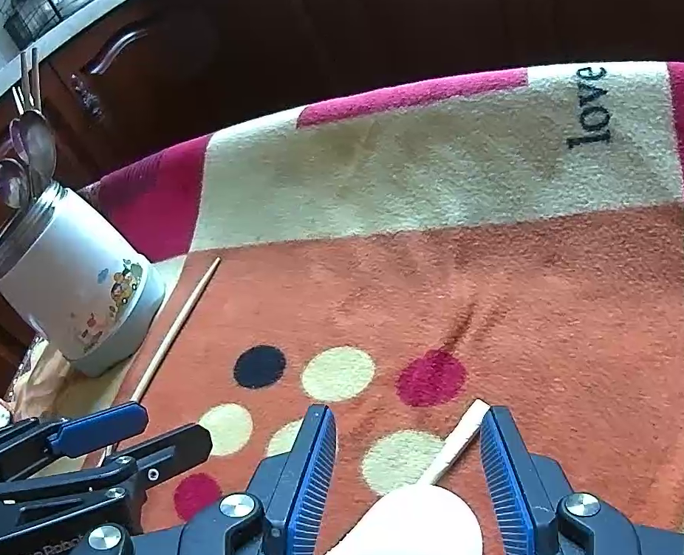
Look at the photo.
lens-to-jar seen at 72,290 distance: 0.274m.
camera depth of the spot at pixel 525,451: 0.091m.
measured distance the wooden chopstick seen at 460,441 to the jar seen at 72,290: 0.262m.
straight-line distance the spot at pixel 180,256 to the spot at pixel 588,4: 0.819m.
the spot at pixel 406,531 distance from viewpoint: 0.140m.
the spot at pixel 382,43 farther than the wooden chopstick seen at 460,441 by: 0.744m.
measured depth of the spot at pixel 657,427: 0.139m.
